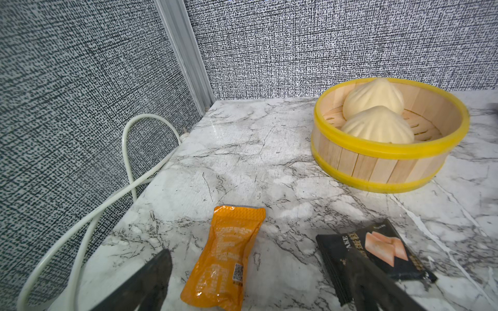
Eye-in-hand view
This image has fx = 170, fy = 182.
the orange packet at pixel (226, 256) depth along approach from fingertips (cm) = 4.8
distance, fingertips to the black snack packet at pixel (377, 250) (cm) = 12.1
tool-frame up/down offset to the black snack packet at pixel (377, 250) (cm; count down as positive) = 4.5
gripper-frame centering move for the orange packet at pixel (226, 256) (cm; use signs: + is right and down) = -2.6, 6.8
